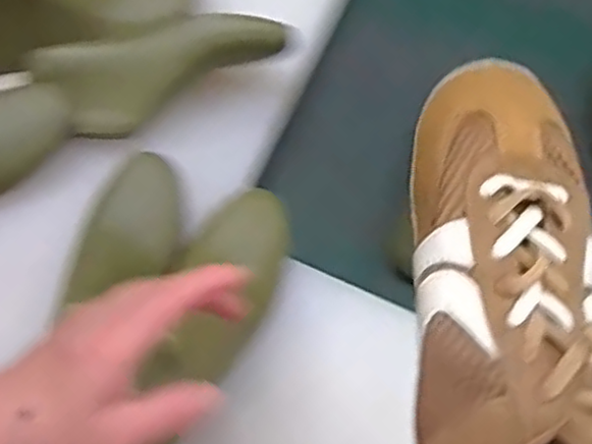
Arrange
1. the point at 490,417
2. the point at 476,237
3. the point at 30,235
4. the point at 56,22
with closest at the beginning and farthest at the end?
the point at 490,417 < the point at 476,237 < the point at 30,235 < the point at 56,22

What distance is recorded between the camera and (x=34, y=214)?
542 mm

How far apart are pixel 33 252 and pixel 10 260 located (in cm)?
1.9

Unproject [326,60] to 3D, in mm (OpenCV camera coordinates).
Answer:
(30, -164, 693)

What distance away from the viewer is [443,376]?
0.256 m

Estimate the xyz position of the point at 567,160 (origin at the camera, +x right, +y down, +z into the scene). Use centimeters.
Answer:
(11.1, -2.6, 29.7)

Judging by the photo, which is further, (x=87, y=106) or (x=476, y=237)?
(x=87, y=106)

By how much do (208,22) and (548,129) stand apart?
34.4 cm

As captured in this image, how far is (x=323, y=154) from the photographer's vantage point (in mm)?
668

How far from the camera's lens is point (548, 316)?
0.263m

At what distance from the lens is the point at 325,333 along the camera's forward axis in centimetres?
54.2

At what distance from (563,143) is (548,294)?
69mm

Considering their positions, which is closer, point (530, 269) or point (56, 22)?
point (530, 269)

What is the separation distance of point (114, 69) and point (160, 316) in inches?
12.68

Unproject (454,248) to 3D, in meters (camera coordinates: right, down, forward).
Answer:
(0.059, 0.010, 0.268)

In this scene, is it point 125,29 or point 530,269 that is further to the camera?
point 125,29

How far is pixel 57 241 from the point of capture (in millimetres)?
542

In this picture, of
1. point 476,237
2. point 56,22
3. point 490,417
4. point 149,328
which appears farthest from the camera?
point 56,22

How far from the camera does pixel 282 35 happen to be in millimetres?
597

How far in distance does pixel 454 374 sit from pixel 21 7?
0.490 metres

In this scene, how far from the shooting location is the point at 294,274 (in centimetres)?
55.0

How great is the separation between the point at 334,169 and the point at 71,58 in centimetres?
26.9

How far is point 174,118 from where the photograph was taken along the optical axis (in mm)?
598
